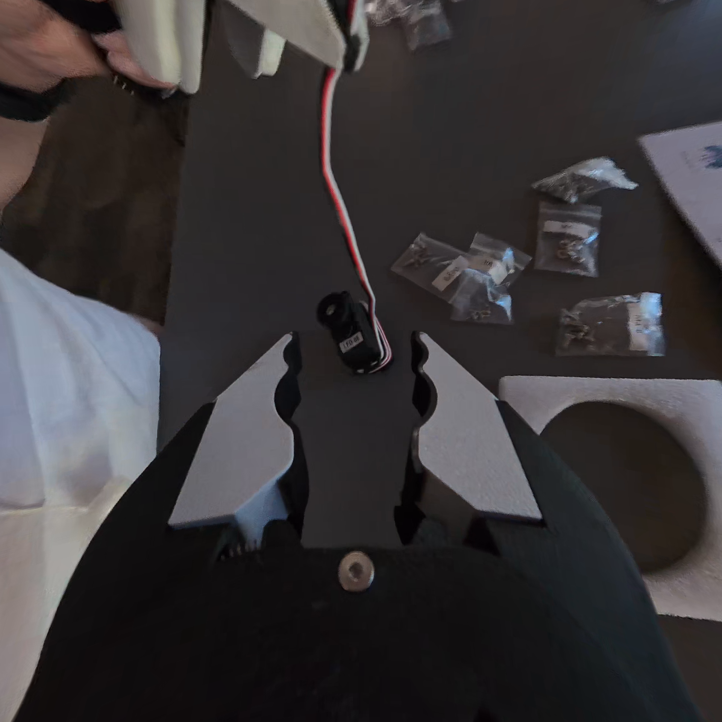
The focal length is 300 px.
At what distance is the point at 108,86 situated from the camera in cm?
211.5

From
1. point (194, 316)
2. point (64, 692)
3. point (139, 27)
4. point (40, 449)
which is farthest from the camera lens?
point (194, 316)

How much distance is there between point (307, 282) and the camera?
0.781 feet

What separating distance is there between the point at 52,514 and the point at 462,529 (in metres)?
0.19

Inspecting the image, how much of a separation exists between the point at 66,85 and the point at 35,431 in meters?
0.19

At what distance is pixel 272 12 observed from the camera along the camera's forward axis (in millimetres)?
64

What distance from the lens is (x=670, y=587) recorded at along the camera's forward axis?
0.15 metres

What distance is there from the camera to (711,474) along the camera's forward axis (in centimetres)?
16.1

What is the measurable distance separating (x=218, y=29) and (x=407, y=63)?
0.23 m

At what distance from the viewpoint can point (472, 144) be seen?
257mm

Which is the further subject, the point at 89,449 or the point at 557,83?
the point at 557,83

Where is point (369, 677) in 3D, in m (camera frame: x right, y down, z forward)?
(0.001, 0.042, 0.040)

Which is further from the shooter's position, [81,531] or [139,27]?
[81,531]

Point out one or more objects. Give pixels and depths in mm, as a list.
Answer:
- small black servo (351,336): 177 mm
- dark table (449,137): 262 mm

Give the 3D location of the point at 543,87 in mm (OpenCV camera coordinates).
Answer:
(159, -239, 264)

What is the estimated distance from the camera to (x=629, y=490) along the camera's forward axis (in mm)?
172

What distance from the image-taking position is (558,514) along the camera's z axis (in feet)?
0.20

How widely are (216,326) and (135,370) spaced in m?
0.06
